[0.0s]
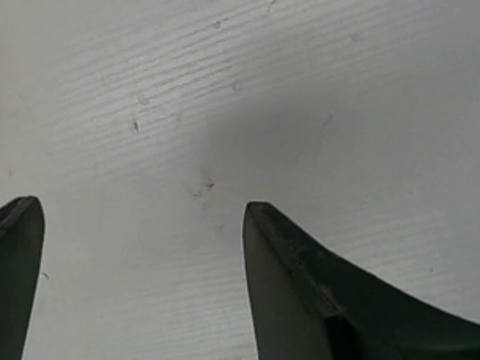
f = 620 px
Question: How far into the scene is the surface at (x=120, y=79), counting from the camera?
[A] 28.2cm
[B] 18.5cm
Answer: [A] 28.2cm

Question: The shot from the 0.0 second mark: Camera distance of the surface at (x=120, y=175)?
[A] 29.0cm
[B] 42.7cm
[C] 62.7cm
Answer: [A] 29.0cm

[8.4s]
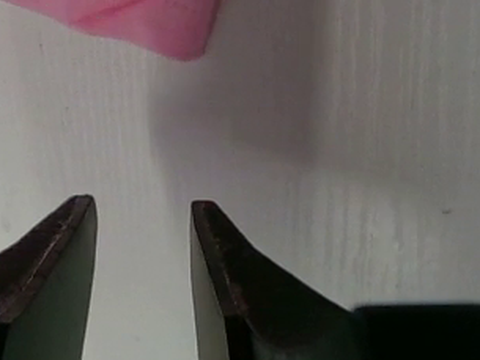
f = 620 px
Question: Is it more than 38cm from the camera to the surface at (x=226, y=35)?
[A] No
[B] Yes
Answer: [A] No

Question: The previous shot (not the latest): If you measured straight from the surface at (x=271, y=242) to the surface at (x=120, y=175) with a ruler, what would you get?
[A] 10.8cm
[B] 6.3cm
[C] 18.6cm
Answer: [C] 18.6cm

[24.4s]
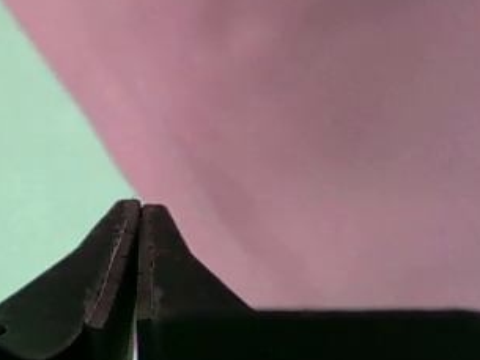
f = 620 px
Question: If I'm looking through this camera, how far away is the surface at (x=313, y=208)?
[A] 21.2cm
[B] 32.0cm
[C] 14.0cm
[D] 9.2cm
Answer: [A] 21.2cm

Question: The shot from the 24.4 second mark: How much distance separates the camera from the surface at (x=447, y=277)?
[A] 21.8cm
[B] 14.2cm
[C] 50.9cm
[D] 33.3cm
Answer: [A] 21.8cm

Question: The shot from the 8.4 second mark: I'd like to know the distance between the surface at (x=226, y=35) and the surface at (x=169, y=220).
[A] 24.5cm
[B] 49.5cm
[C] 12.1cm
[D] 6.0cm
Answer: [D] 6.0cm

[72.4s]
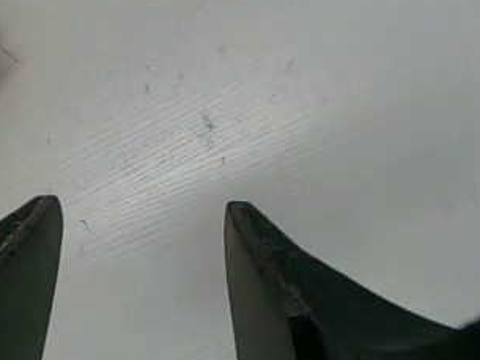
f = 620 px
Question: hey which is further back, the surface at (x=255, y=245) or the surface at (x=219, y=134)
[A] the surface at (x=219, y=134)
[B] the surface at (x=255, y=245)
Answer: [A] the surface at (x=219, y=134)

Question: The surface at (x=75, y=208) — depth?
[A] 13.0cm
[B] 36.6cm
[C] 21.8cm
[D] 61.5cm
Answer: [B] 36.6cm

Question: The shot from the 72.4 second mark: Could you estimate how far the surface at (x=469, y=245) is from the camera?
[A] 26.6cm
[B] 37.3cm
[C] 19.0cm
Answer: [B] 37.3cm

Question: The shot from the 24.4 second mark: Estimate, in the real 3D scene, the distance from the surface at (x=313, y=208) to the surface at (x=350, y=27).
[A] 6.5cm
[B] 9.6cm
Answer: [A] 6.5cm

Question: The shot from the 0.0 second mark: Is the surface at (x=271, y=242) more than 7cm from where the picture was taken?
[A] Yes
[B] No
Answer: [A] Yes

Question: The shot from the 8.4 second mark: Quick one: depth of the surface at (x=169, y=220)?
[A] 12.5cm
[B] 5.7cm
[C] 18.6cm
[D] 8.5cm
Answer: [C] 18.6cm

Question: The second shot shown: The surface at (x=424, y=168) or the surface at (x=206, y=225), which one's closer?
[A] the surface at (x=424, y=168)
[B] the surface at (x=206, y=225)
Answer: [B] the surface at (x=206, y=225)

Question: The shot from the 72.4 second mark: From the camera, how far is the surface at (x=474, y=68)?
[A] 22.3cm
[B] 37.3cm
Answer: [B] 37.3cm

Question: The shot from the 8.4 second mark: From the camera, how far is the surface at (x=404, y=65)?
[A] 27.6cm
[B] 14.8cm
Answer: [B] 14.8cm

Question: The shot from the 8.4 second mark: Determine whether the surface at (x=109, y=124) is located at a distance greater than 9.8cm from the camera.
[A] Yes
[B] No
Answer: [A] Yes

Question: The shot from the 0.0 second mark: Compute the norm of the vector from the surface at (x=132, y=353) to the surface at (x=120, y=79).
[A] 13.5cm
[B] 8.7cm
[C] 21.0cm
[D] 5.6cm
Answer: [A] 13.5cm

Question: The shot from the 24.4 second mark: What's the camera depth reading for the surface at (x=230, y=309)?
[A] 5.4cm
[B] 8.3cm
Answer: [B] 8.3cm

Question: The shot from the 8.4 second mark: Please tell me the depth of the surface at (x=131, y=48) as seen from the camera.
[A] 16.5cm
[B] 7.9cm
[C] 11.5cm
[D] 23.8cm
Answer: [A] 16.5cm

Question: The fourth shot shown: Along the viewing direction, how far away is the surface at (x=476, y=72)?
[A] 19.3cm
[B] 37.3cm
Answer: [B] 37.3cm

